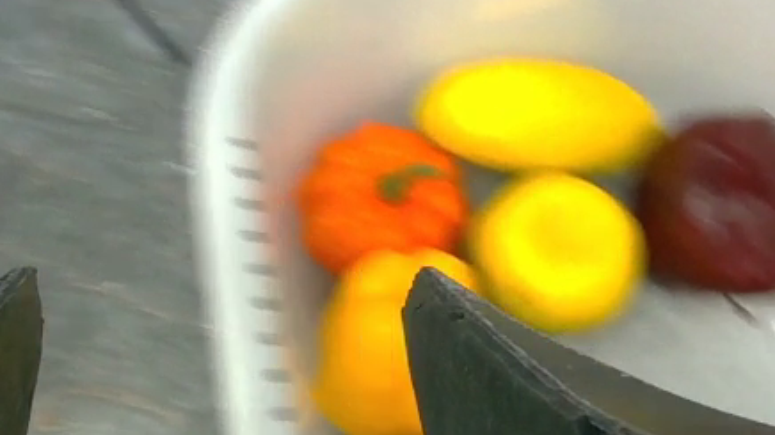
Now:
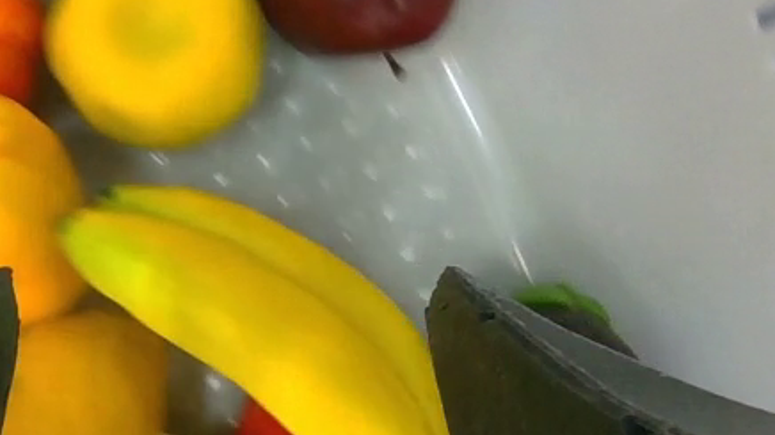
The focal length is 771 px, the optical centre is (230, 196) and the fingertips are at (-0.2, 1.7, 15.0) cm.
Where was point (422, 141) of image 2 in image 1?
[759, 375]
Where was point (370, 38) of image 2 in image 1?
[732, 279]
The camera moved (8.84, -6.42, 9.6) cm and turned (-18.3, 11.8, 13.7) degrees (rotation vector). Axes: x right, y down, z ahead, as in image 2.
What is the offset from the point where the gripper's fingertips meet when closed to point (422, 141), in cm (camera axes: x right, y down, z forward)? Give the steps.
Match in image 1: (759, 375)
Lens distortion: small
Without the rotation = (759, 375) rotated by (18.3, -11.8, -13.7) degrees = (549, 23)
Shift in x = 549 − 422 = 127 px
Pixels from centre = 549 − 230 = 319 px
Depth = (focal length × move right − pixels from centre × move ahead) / shift = (771 × 8.84 − 319 × 9.6) / 127 = (6815.64 − 3062.4) / 127 = 3753.24 / 127 = 29.6 cm
Right of the camera = (x − centre x) × depth / focal length = (422 − 230) × 29.6 / 771 = 7.4 cm
Down from the camera = (y − centre y) × depth / focal length = (141 − 196) × 29.6 / 771 = -2.1 cm
Offset = (right, down, depth) − fingertips = (7.4, -2.1, 29.6) − (-0.2, 1.7, 15.0) = (7.6, -3.8, 14.6) cm
Between the fingers? no
